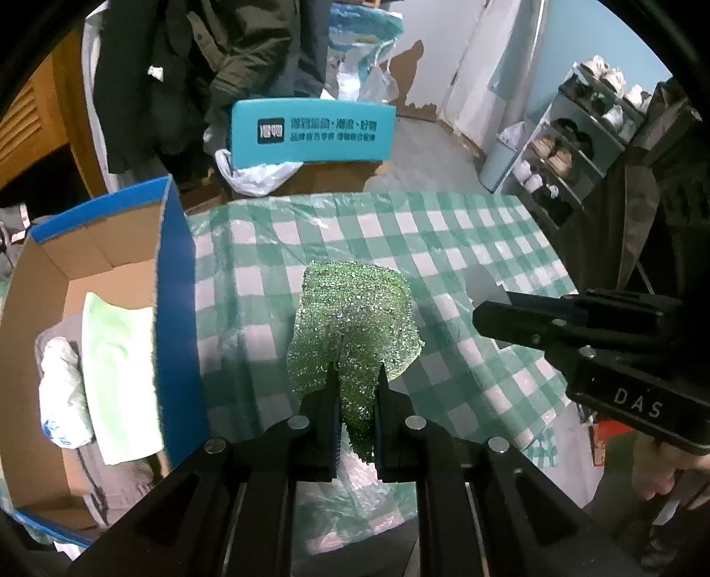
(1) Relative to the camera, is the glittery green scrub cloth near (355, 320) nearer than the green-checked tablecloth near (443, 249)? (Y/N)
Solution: Y.
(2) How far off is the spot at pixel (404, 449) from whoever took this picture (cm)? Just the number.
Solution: 7.1
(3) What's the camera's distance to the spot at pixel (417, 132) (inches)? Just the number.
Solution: 56.2
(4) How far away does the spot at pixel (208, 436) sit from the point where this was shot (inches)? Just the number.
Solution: 7.5
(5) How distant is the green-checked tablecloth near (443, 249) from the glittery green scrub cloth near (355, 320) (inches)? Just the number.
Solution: 12.3
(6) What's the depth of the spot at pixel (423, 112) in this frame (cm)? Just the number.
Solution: 152.2
